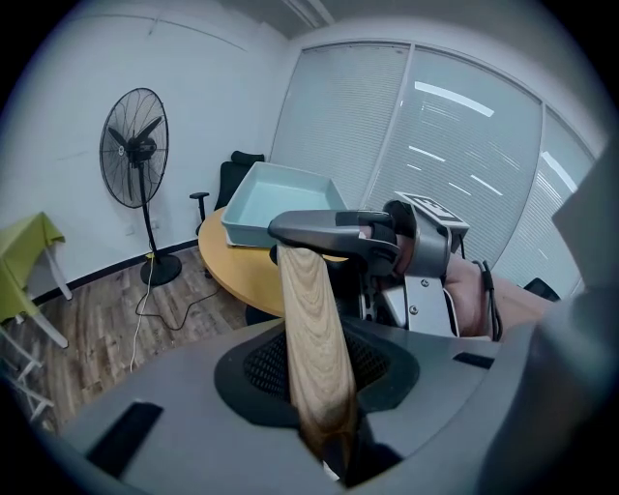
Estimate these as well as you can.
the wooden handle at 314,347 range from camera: 0.081 m.
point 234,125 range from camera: 1.066 m.
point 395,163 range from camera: 0.822 m.
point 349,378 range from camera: 0.069 m.
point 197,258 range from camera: 1.262 m.
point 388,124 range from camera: 0.750 m.
